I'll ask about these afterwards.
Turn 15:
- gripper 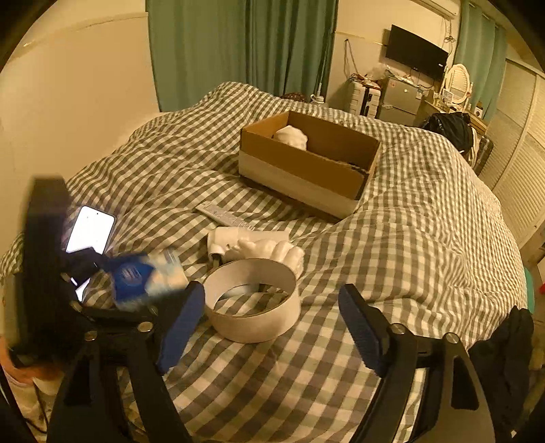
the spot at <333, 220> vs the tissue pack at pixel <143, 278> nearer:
tissue pack at pixel <143, 278>
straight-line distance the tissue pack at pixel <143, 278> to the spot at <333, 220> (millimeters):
276
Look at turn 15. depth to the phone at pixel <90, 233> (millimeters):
235
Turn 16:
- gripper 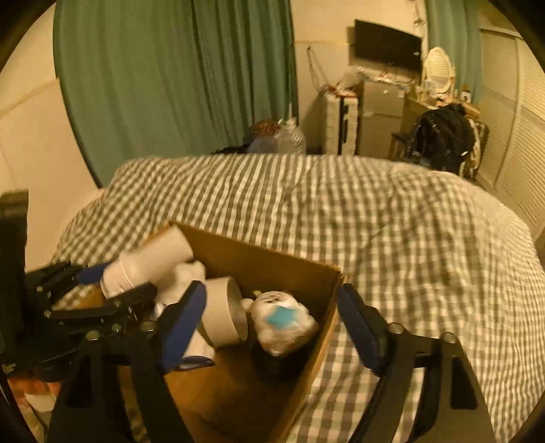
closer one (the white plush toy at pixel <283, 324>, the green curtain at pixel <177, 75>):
white plush toy
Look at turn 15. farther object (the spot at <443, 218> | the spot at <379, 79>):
spot at <379, 79>
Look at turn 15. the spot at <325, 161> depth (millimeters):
280
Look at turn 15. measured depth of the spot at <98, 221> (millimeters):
249
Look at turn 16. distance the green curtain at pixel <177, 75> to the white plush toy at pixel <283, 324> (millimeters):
1826
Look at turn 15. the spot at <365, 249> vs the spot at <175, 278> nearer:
spot at <175, 278>
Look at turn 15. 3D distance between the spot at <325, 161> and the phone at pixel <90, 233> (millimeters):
373
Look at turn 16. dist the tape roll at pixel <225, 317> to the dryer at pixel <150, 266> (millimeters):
84
